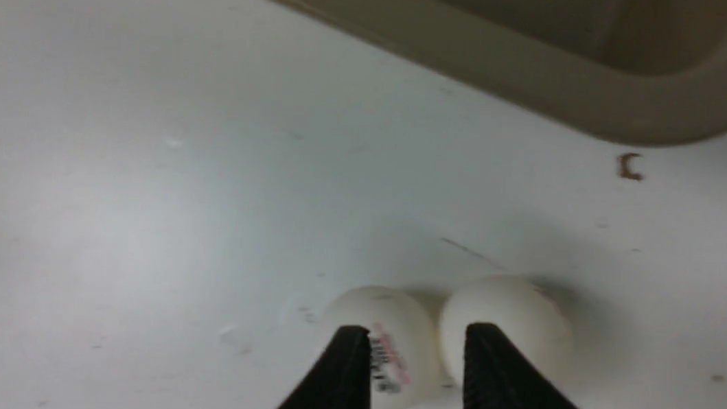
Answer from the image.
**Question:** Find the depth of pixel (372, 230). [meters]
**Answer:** 0.224 meters

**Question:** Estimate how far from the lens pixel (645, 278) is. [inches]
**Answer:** 8.1 inches

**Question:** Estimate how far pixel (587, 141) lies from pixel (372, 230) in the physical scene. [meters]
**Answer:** 0.082 meters

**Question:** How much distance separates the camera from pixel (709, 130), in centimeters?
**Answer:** 12.3 centimeters

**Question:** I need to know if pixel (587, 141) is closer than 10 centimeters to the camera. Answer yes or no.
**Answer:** no

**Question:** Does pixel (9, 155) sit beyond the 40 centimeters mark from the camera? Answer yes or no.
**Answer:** no

